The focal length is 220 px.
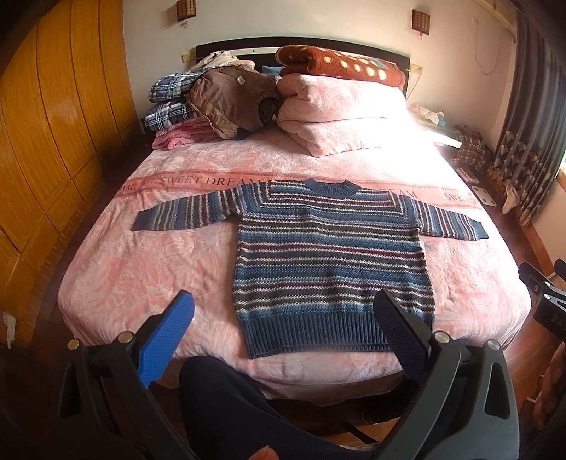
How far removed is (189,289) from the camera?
17.91 inches

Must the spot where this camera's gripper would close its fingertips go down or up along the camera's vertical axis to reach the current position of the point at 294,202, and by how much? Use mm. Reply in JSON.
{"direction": "up", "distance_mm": 121}

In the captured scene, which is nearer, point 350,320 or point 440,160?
point 350,320

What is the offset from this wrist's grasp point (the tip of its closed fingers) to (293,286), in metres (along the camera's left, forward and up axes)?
(-0.019, 0.332, -0.083)

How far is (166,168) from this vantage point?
808 mm

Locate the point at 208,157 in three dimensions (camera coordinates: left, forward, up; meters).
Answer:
(0.329, 0.854, 0.317)

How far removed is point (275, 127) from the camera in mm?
1073

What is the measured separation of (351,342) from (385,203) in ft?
1.501

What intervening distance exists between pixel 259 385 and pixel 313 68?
1.002 metres

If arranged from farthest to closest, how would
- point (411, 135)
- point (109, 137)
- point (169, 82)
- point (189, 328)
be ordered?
point (109, 137) → point (411, 135) → point (169, 82) → point (189, 328)

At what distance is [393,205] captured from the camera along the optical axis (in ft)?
2.098

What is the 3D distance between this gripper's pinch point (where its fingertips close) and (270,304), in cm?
32.2

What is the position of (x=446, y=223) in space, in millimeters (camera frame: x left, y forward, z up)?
(-566, 610, 31)

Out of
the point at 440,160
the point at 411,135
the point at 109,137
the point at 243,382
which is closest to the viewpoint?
the point at 243,382

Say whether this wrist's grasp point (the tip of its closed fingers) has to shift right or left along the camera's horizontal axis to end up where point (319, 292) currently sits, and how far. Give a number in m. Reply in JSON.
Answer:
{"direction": "right", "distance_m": 0.076}

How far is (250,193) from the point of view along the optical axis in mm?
669

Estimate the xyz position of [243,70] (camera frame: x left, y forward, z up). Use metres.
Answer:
(0.212, 0.874, 0.824)

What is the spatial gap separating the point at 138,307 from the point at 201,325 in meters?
0.179

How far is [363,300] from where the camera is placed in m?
0.439

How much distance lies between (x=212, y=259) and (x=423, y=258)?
0.552 m

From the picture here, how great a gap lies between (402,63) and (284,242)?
2053 mm

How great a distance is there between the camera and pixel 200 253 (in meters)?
0.524

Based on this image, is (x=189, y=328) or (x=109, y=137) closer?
(x=189, y=328)

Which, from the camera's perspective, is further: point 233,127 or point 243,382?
point 233,127

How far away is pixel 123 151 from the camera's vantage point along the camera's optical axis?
1640 mm

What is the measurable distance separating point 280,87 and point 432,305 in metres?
1.054

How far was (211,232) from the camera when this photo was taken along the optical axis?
0.572m
